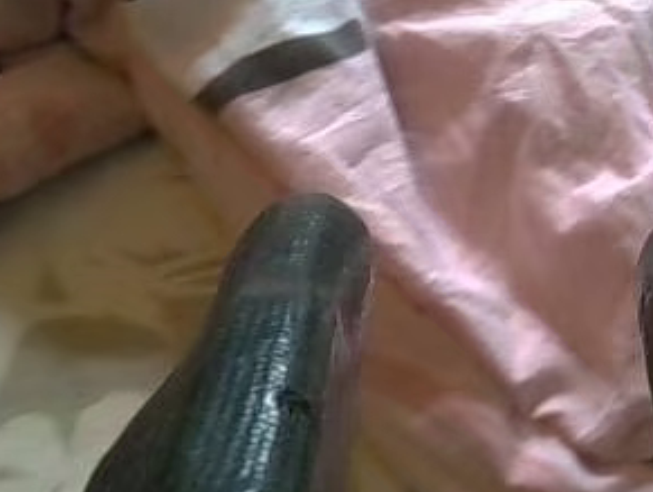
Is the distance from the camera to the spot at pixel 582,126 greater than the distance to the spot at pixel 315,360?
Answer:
yes
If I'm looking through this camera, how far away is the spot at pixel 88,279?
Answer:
approximately 29.1 cm
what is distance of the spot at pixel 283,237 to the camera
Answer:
approximately 9.1 cm
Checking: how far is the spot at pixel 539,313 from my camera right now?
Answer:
approximately 23.5 cm
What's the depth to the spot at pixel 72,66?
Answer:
approximately 31.2 cm
